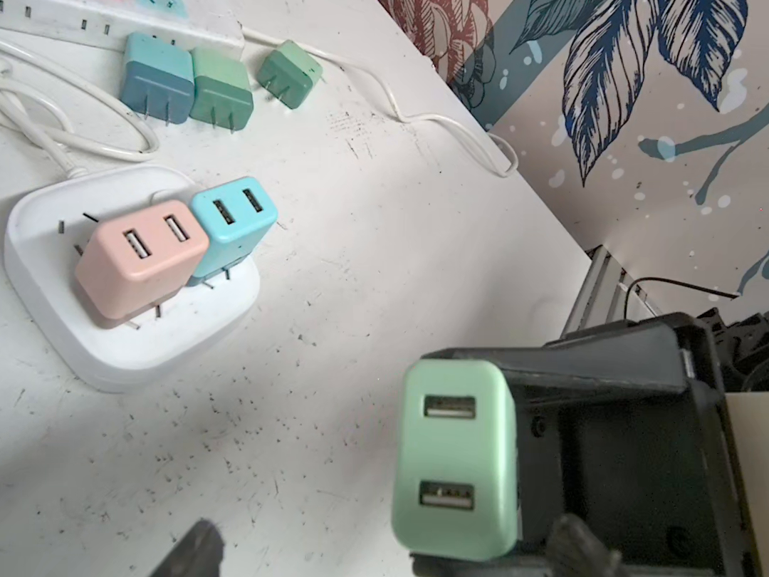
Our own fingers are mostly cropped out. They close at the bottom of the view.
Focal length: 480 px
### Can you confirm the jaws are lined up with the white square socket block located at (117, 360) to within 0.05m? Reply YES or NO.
NO

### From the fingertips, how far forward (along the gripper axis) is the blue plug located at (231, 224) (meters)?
0.142m along the approach axis.

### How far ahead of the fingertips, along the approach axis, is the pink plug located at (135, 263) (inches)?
Looks like 4.0in.

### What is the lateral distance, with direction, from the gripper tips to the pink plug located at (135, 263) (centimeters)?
Close to 9.2cm to the left.

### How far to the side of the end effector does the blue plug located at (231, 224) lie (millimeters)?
It comes to 66mm to the left.

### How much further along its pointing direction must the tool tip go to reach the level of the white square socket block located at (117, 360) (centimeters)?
Still 10.7cm.

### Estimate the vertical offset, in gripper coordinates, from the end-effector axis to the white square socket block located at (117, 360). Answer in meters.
Move 0.038m down.

